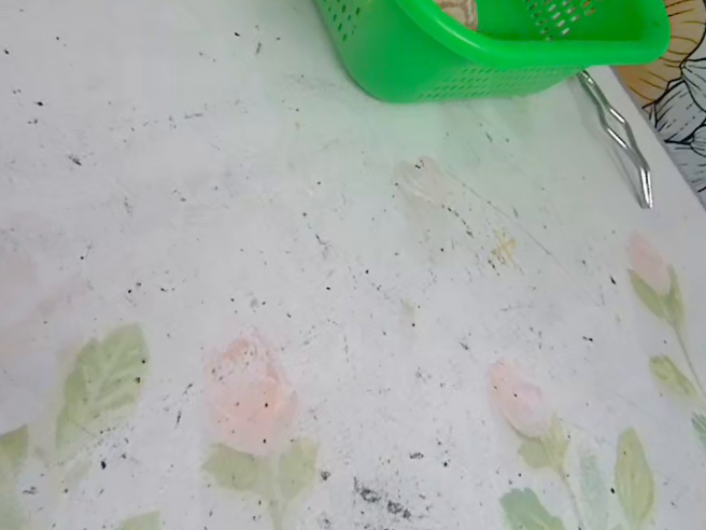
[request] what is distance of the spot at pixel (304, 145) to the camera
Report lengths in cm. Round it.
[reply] About 40 cm.
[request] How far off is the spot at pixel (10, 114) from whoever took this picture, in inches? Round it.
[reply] About 13 in.
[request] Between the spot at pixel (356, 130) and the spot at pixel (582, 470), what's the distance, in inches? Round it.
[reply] About 9 in.
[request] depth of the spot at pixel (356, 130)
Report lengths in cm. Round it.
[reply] About 43 cm.
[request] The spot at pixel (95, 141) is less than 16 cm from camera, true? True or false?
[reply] False.
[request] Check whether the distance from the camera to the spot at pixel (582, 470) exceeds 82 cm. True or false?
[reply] False.
